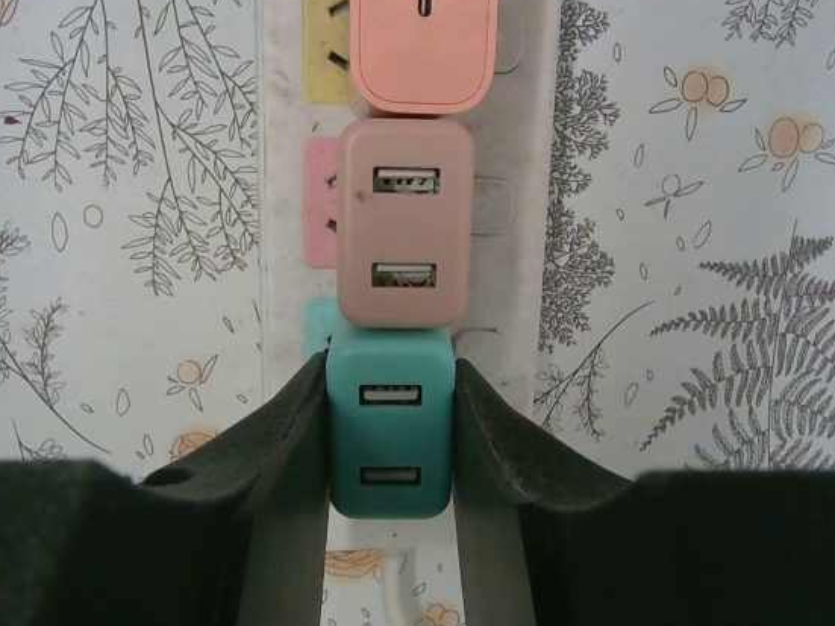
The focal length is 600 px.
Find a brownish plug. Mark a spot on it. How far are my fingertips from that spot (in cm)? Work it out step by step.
Where the fingertips would meet: at (393, 370), depth ≈ 14.9 cm
Brownish plug: at (406, 220), depth ≈ 11.4 cm
Ahead = object depth − fingertip depth = 11.4 − 14.9 = -3.5 cm
Right of the fingertips ≈ 0.3 cm
Down from the fingertips ≈ -3.3 cm
Distance = √(ahead² + right² + down²) = √((-3.5)² + 0.3² + (-3.3)²) = 4.8 cm
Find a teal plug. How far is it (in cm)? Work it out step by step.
Position in the image: (390, 440)
Opposite edges: (390, 331), (390, 517)
Size in the image = 517 − 331 = 186 px
Actual size ≈ 3.9 cm
Distance = focal length × actual size / size in the image = 600 × 3.9 / 186 = 12.6 cm
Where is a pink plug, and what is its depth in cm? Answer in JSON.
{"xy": [425, 15], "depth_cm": 10.9}
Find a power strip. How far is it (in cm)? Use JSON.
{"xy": [534, 114], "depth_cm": 15.7}
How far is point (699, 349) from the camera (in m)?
0.210
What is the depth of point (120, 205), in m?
0.178
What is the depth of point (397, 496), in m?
0.122
